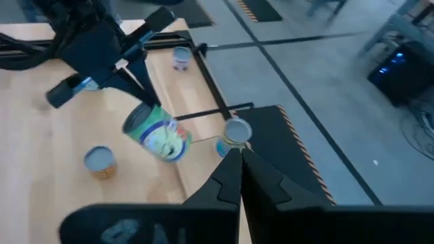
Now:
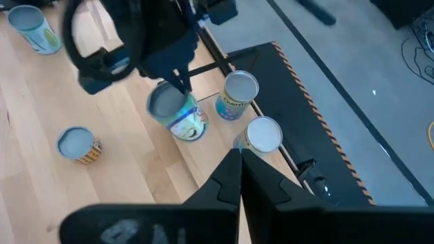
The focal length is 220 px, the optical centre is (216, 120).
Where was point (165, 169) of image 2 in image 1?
[166, 193]
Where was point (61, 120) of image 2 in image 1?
[90, 141]
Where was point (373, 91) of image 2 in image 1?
[375, 161]
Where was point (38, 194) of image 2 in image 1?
[58, 198]
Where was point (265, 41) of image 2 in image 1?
[271, 104]
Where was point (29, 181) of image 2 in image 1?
[53, 186]
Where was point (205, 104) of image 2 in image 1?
[206, 144]
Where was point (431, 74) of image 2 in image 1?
[431, 151]
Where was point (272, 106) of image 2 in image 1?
[273, 163]
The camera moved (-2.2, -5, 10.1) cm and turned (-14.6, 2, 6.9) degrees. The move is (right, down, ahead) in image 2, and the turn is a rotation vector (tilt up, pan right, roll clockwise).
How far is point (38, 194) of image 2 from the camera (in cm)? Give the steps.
In image 1: (58, 198)
Lens distortion: small
Corrected for the turn = (58, 198) rotated by (14.6, -2, -6.9) degrees = (64, 158)
Disparity in y = 158 - 194 = -36 px
Pixels from centre = 158 - 120 = 38 px
Depth = (focal length * move down - pixels from centre * move ahead) / disparity = (220 * (-5) - 38 * 10.1) / (-36) = (-1100 - 383.8) / (-36) = -1483.8 / (-36) = 41.2 cm
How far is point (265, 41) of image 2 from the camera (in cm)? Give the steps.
In image 1: (271, 104)
Lens distortion: small
Corrected for the turn = (271, 104) rotated by (14.6, -2, -6.9) degrees = (260, 39)
Disparity in x = 260 - 265 = -5 px, too small to triangulate
Depth ~ 181.5 cm
